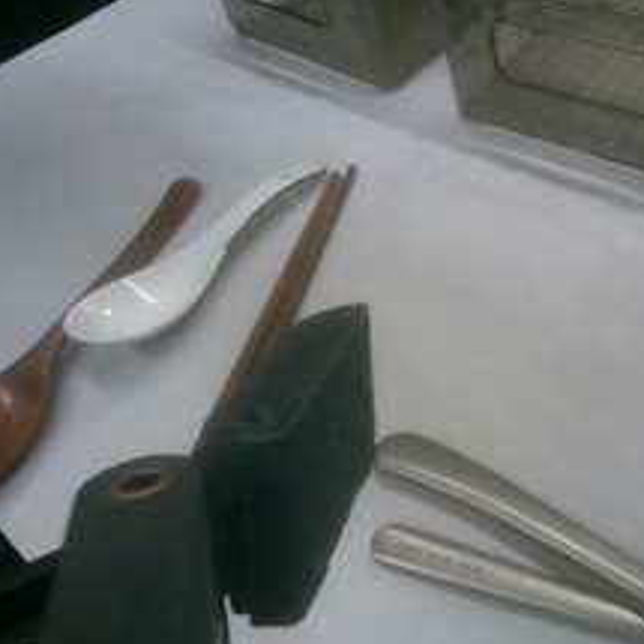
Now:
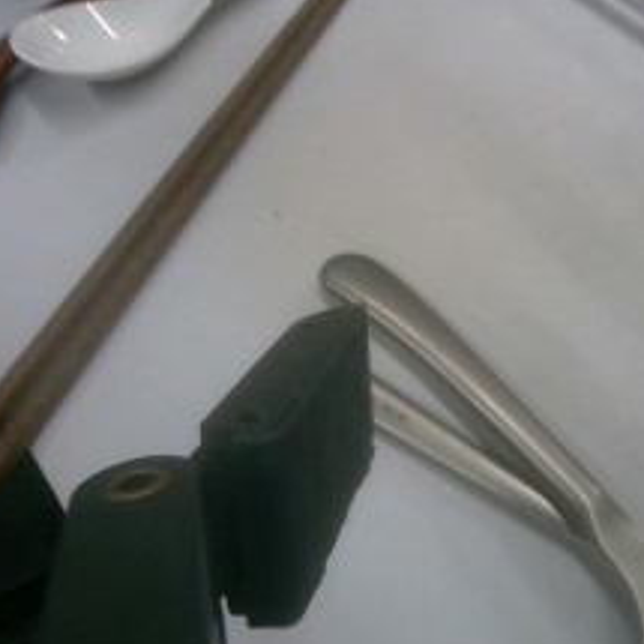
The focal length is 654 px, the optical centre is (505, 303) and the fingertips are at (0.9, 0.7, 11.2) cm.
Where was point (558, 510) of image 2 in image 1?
out of view
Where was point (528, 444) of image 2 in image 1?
[597, 562]
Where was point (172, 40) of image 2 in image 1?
[198, 291]
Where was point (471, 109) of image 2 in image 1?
[465, 284]
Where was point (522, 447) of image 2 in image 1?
[593, 566]
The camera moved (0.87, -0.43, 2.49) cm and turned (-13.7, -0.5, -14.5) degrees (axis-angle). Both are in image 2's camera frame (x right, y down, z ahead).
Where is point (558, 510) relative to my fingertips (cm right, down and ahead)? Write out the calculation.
Same point in image 1: out of view, so can't triangulate
Depth by eye ≈ 16.9 cm
Right of the camera = (x - centre x) · depth / focal length = (558 - 505) · 16.9 / 654 = 1.4 cm
Down from the camera = (y - centre y) · depth / focal length = (510 - 303) · 16.9 / 654 = 5.3 cm
From the fingertips = (right, down, depth) - fingertips = (1.4, 5.3, 16.9) - (0.9, 0.7, 11.2) = (0.5, 4.6, 5.7) cm
Would closing now pinch that exact spot? no
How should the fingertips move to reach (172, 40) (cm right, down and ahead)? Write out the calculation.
Same point in image 1: (198, 291)
Lens distortion: small
With the camera's turn undone = (198, 291) rotated by (13.7, 0.5, 14.5) degrees = (224, 52)
Shift in x = 224 - 172 = 52 px
Pixels from centre = 224 - 505 = -281 px
Depth = (focal length · move right - pixels from centre · move ahead) / shift = (654 · 0.87 - (-281) · 2.49) / 52 = (568.98 - (-699.69)) / 52 = 1268.67 / 52 = 24.4 cm
Right of the camera ≈ -12.6 cm
Down from the camera ≈ -9.9 cm
From the fingertips = (right, down, depth) - fingertips = (-12.6, -9.9, 24.4) - (0.9, 0.7, 11.2) = (-13.5, -10.6, 13.2) cm
Would closing now pinch that exact spot? no
